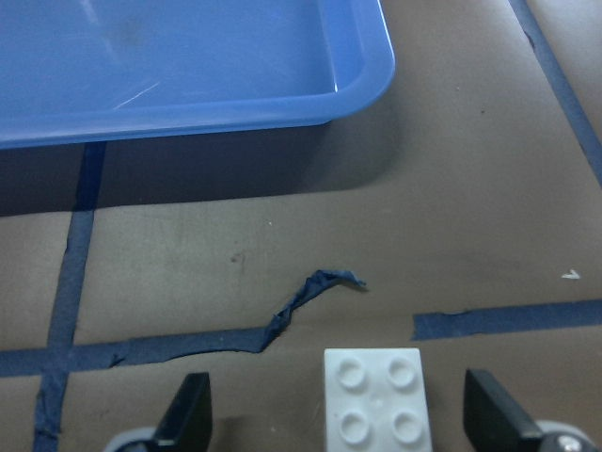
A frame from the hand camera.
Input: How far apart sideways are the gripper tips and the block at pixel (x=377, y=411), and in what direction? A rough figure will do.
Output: Looks like 1 centimetre right.
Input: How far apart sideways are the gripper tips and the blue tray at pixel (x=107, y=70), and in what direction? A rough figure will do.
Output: Looks like 12 centimetres left.
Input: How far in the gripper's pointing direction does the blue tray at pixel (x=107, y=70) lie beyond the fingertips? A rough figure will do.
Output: 9 centimetres more.
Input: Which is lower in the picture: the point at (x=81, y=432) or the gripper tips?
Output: In the picture, the point at (x=81, y=432) appears lower than the gripper tips.
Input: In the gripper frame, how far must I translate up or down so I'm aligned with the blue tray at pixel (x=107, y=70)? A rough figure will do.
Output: Roughly 14 centimetres up.
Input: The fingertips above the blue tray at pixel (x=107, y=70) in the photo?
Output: No.
